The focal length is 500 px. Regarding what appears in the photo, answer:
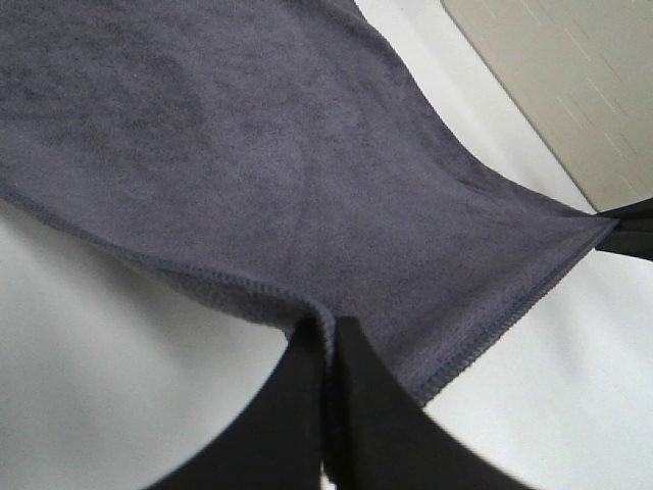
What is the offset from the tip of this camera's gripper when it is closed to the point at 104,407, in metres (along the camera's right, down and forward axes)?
(-0.081, 0.036, 0.066)

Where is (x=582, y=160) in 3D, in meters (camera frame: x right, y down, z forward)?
(0.255, -0.061, 0.504)

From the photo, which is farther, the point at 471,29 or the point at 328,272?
the point at 471,29

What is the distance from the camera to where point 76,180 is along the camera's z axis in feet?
0.732

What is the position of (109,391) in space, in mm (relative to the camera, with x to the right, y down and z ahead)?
(-81, 63, 190)

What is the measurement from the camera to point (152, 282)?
21.9 centimetres

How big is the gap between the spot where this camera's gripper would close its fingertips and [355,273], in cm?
14.9

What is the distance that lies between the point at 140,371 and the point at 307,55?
9.87 inches

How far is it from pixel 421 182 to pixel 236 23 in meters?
0.165

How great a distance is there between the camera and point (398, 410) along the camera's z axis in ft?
0.258

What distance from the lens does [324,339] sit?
103 mm

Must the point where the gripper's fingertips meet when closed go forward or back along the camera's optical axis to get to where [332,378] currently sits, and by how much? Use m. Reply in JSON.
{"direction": "back", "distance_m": 0.024}

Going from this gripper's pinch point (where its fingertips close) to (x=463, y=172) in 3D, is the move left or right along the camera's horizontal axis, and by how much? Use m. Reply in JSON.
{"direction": "right", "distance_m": 0.105}

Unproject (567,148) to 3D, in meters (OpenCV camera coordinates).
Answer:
(0.244, -0.074, 0.510)

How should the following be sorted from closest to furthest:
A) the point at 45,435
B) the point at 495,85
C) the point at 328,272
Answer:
the point at 45,435
the point at 328,272
the point at 495,85

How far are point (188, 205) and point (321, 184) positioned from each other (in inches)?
3.32

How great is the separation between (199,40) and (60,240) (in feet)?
0.525

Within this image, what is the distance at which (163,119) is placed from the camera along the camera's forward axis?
0.865 feet

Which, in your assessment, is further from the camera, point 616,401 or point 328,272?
point 616,401

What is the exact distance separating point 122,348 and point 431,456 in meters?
0.165

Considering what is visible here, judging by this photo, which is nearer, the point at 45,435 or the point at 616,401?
the point at 45,435

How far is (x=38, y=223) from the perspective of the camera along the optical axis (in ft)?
0.678

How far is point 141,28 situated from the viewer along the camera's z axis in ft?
0.948

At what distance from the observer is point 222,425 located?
0.674 feet

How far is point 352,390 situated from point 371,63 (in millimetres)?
349

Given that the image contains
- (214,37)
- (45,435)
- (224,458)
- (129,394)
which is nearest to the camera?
(224,458)

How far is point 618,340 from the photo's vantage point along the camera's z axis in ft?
1.345
